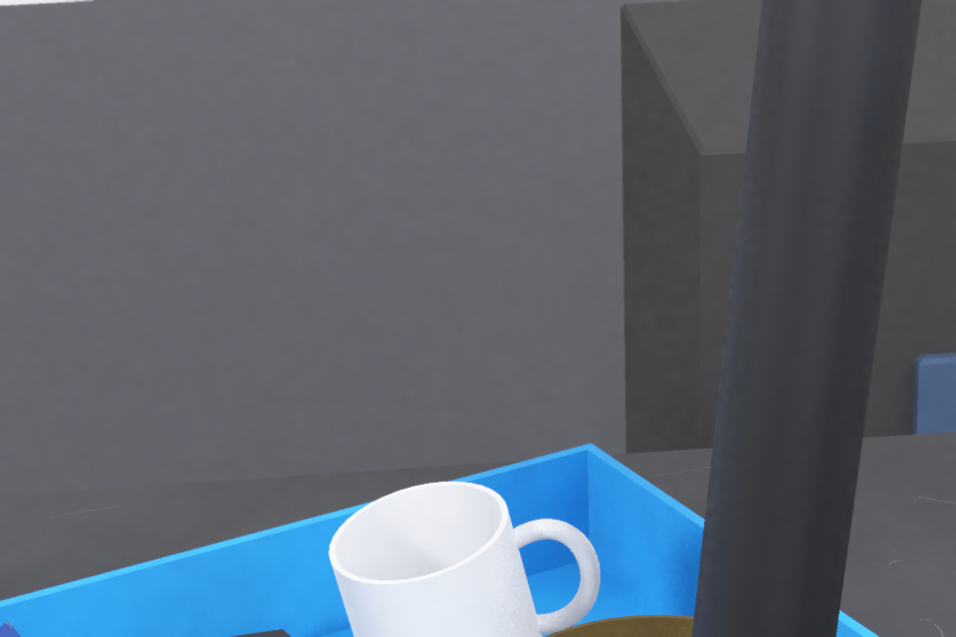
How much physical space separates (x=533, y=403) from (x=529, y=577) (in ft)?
6.312

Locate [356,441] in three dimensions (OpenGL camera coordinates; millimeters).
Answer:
(-159, -160, -3355)

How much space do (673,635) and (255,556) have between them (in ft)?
0.786

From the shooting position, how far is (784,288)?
2.806 ft

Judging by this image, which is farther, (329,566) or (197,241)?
(197,241)

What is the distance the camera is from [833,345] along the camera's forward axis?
86.1cm

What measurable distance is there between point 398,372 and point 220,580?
7.025 ft

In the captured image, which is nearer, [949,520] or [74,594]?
[74,594]

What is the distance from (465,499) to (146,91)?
3.662 meters

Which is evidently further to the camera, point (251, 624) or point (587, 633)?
point (251, 624)

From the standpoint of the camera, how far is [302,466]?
3289 millimetres

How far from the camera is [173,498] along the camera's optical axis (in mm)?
1650

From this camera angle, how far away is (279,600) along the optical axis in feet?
4.745

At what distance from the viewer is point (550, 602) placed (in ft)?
4.910

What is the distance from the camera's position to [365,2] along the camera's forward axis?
17.788 ft

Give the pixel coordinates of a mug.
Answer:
(460,590)

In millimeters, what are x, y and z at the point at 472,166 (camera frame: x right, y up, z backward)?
(-9, 259, -4386)

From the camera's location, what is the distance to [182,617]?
1.418 metres
